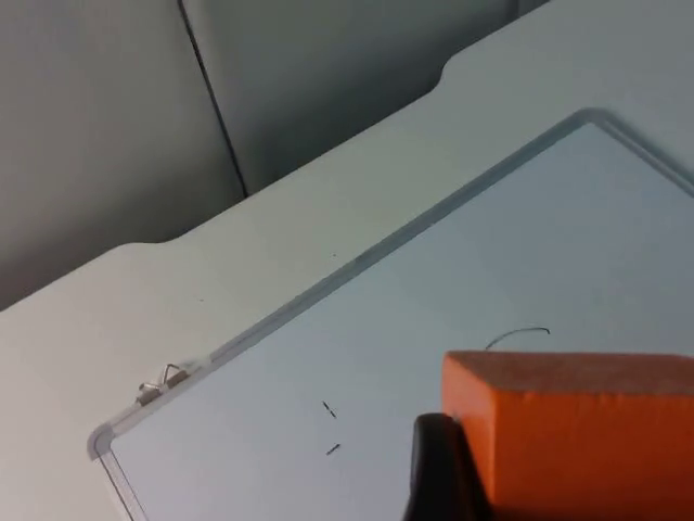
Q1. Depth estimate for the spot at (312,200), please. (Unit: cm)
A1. 68.8 cm

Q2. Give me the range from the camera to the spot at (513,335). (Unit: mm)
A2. 578 mm

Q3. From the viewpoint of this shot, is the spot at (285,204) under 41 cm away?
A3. no

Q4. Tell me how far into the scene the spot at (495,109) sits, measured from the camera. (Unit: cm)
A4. 73.2 cm

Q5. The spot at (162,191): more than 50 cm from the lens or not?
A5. yes

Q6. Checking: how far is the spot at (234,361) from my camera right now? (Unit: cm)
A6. 59.1 cm

